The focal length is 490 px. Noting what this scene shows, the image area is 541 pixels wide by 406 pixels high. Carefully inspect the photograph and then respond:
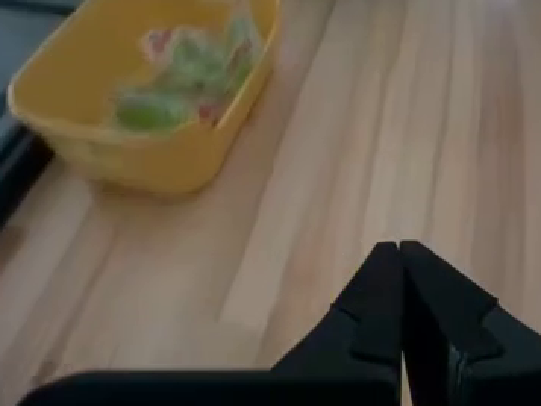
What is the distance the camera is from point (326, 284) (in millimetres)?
242

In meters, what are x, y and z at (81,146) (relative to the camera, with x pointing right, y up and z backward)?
(-0.089, 0.028, -0.249)

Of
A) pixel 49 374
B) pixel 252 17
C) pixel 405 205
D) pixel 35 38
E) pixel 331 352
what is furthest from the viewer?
pixel 35 38

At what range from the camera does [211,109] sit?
26.6 cm

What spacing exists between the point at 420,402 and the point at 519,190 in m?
0.214

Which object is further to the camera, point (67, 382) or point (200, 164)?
point (200, 164)

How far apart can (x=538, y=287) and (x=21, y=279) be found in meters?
0.256

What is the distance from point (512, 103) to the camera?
29.6 centimetres

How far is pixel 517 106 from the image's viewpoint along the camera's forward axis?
294 millimetres

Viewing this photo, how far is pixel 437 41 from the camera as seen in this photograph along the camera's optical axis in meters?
0.338

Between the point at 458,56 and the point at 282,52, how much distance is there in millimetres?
125

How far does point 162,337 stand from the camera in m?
0.238

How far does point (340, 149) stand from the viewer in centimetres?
29.1

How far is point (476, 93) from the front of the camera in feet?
1.000

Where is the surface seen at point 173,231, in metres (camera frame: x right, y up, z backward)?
(-0.050, -0.014, -0.272)

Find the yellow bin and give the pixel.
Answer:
(146, 70)

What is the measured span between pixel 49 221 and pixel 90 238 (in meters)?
0.028

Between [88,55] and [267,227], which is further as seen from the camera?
[88,55]
